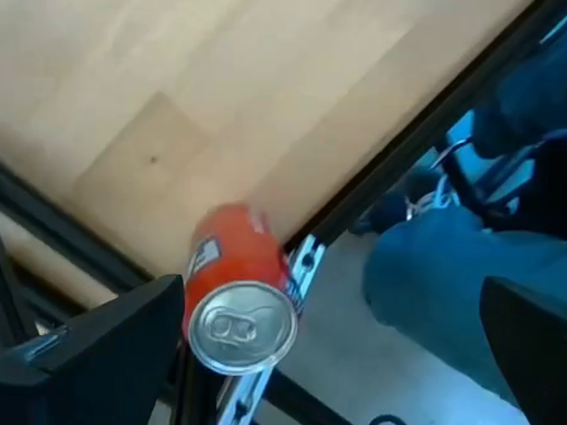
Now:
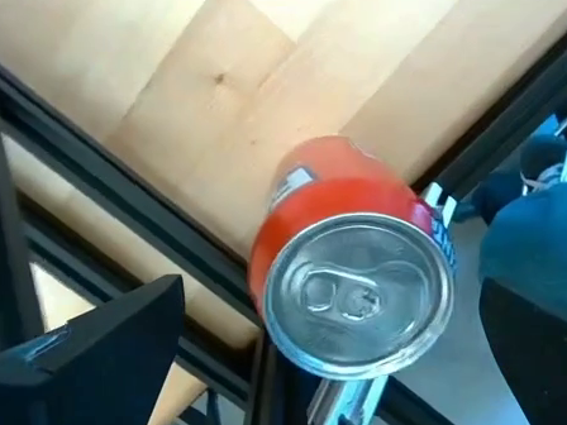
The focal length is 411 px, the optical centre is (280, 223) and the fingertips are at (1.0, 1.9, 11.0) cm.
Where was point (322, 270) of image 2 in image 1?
[224, 312]
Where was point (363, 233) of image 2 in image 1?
[248, 292]
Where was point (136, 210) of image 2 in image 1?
[83, 253]
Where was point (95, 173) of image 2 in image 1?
[50, 225]
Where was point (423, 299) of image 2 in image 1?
[281, 328]
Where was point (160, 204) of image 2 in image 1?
[103, 248]
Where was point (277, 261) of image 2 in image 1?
[197, 307]
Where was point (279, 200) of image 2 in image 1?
[198, 266]
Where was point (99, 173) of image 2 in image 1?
[54, 225]
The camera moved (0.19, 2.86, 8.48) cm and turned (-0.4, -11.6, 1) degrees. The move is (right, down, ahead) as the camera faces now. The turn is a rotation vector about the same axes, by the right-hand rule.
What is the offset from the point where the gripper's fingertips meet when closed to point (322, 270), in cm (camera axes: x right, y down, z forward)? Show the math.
In image 1: (224, 312)
Lens distortion: small
Corrected for the turn = (224, 312) rotated by (0.4, 11.6, -1) degrees = (309, 309)
Disparity in y = 309 - 270 = 39 px
Pixels from centre = 309 - 223 = 86 px
Depth = (focal length × move down - pixels from centre × move ahead) / disparity = (411 × 2.86 - 86 × 8.48) / 39 = (1175.46 - 729.28) / 39 = 446.18 / 39 = 11.4 cm
Right of the camera = (x - centre x) × depth / focal length = (322 - 280) × 11.4 / 411 = 1.2 cm
Down from the camera = (y - centre y) × depth / focal length = (270 - 223) × 11.4 / 411 = 1.3 cm
From the fingertips = (right, down, depth) - fingertips = (1.2, 1.3, 11.4) - (1.0, 1.9, 11.0) = (0.2, -0.6, 0.4) cm
Between the fingers? maybe
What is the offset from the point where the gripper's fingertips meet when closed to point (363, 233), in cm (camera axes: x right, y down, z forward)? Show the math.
In image 1: (248, 292)
Lens distortion: small
Corrected for the turn = (248, 292) rotated by (0.4, 11.6, -1) degrees = (333, 289)
Disparity in y = 289 - 233 = 56 px
Pixels from centre = 289 - 223 = 66 px
Depth = (focal length × move down - pixels from centre × move ahead) / disparity = (411 × 2.86 - 66 × 8.48) / 56 = (1175.46 - 559.68) / 56 = 615.78 / 56 = 11.0 cm
Right of the camera = (x - centre x) × depth / focal length = (363 - 280) × 11.0 / 411 = 2.2 cm
Down from the camera = (y - centre y) × depth / focal length = (233 - 223) × 11.0 / 411 = 0.3 cm
From the fingertips = (right, down, depth) - fingertips = (2.2, 0.3, 11.0) - (1.0, 1.9, 11.0) = (1.2, -1.6, 0.0) cm
Between the fingers? maybe
